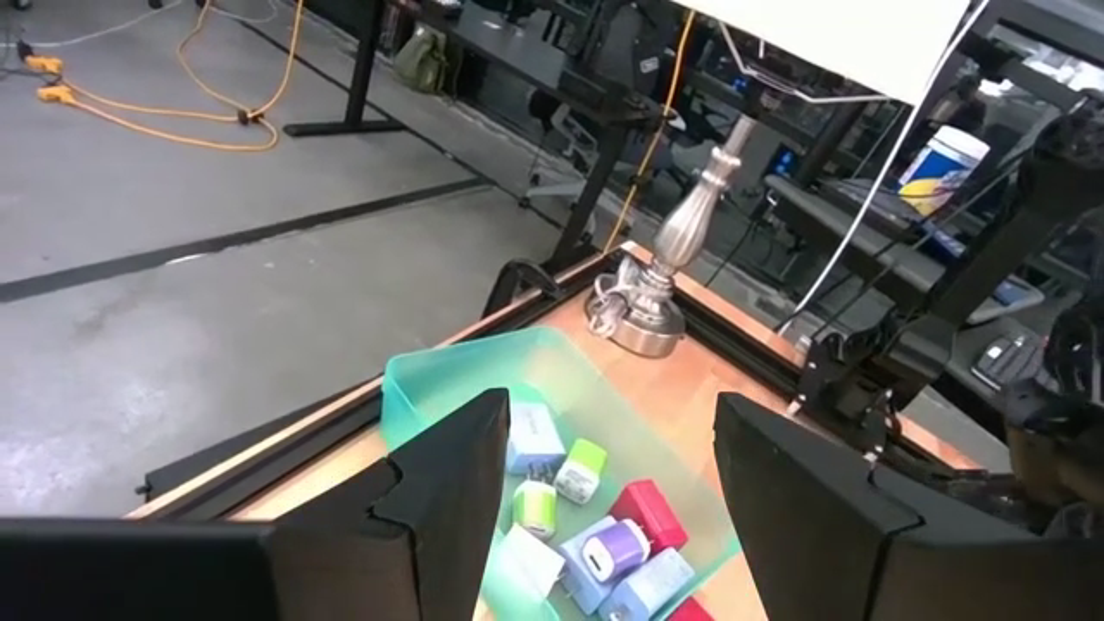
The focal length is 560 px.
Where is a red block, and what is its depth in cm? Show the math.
Location: (642, 506)
Opposite edges: (624, 490), (680, 546)
Size in the image = sqrt((680 - 624)^2 + (546 - 490)^2) = 79 px
Real size ≈ 5.7 cm
Depth = focal length * real size / size in the image = 560 * 5.7 / 79 = 40.4 cm
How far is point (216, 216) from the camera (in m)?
1.931
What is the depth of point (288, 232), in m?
2.028
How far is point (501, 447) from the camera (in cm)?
9.5
